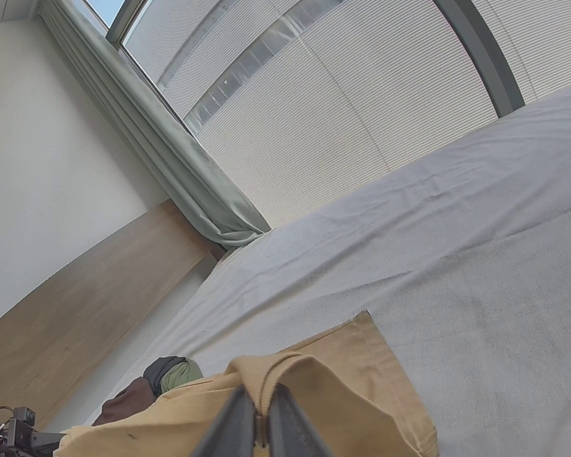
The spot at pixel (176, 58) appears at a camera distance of 44.2 inches.
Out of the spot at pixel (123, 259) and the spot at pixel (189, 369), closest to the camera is the spot at pixel (189, 369).
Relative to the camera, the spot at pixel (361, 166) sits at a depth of 44.7 inches.
